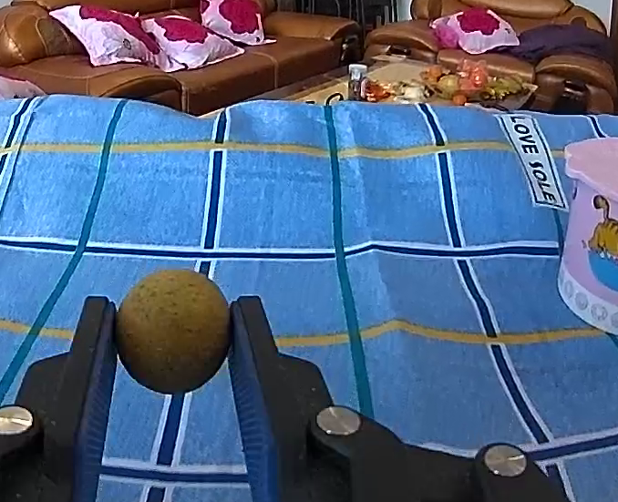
[request] how far between the small brown-green round fruit near x=172, y=330 and the spot at x=2, y=55
Give it in centimetres. Leave out the unit.
[reply] 241.6
[request] What's the spatial distance between the spot at x=176, y=239 and the spot at x=375, y=370? Give it in centimetres. Leave out the unit.
[reply] 15.2
[request] Which of the small brown-green round fruit near x=172, y=330 and the spot at x=375, y=370 is the camera farther from?
[reply] spot at x=375, y=370
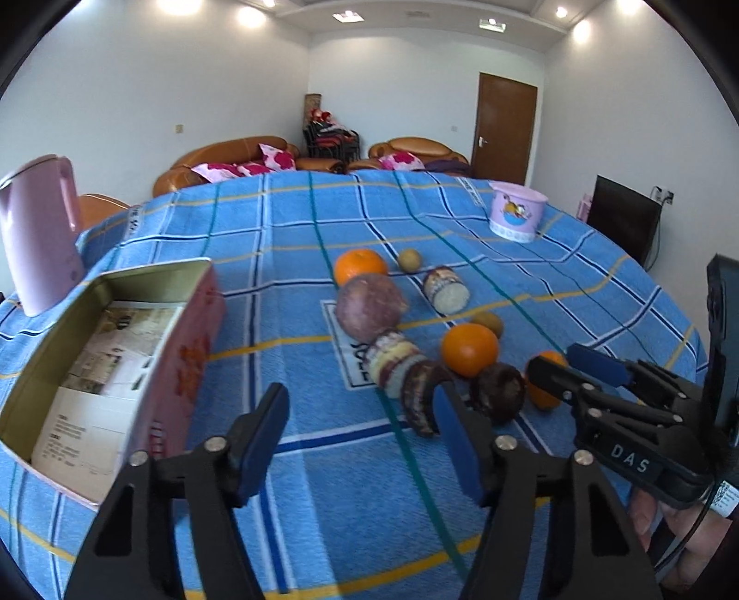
[request] how far between the sliced brown fruit near x=418, y=397 and the spot at x=345, y=85
Give it in centimetres. Leave out the unit.
[reply] 464.9
[request] What's the spatial distance between the spot at x=539, y=396 and the spot at x=428, y=487? Give it in centimetres. Leave out the unit.
[reply] 9.3
[request] Which of the spot at x=371, y=542 and the sliced brown fruit near x=418, y=397 is the camera farther from?
[reply] sliced brown fruit near x=418, y=397
